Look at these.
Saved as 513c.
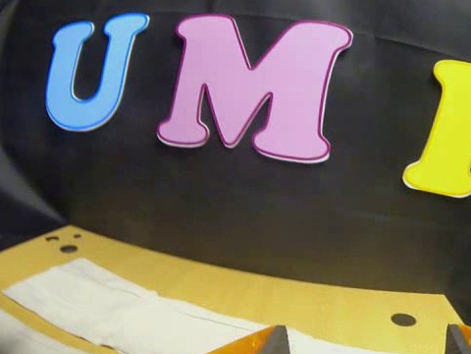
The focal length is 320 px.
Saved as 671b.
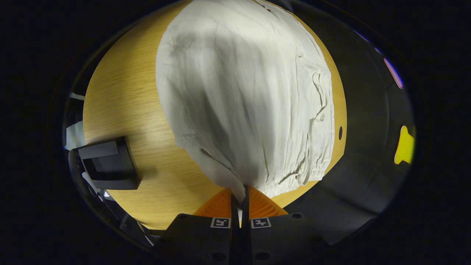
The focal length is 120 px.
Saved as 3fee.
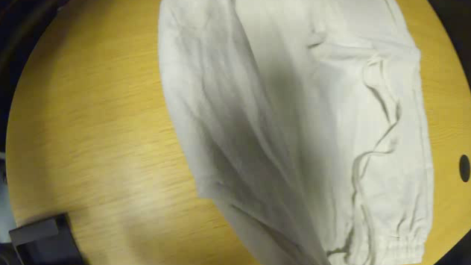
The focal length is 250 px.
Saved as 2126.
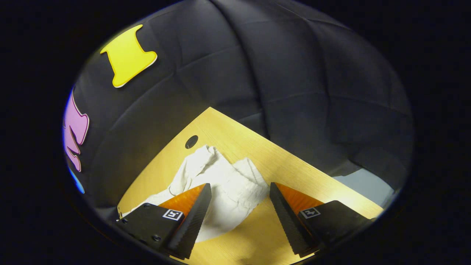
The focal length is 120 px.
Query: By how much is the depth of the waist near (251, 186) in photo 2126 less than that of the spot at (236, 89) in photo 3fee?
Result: 3.3 cm.
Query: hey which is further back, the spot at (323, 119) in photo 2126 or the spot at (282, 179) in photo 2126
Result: The spot at (323, 119) in photo 2126.
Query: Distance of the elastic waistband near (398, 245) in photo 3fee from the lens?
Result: 18.4 cm.
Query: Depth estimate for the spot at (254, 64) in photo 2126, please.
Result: 34.2 cm.
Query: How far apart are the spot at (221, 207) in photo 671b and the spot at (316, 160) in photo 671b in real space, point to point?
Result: 21.7 cm.
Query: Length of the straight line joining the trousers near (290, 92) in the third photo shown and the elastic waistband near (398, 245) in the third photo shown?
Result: 21.6 cm.
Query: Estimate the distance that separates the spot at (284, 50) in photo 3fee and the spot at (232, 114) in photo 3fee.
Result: 9.4 cm.
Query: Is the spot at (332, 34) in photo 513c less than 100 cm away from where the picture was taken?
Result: Yep.
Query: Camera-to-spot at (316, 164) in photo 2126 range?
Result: 48.4 cm.
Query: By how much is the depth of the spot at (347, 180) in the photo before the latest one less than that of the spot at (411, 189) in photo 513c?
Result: 33.8 cm.
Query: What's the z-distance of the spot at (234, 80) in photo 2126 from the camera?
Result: 38.5 cm.
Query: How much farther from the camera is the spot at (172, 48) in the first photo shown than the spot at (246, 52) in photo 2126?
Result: 26.8 cm.
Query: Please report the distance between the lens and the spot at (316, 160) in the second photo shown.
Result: 20.1 cm.
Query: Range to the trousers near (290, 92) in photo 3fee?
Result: 20.6 cm.
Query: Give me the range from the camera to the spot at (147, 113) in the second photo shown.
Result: 8.2 cm.
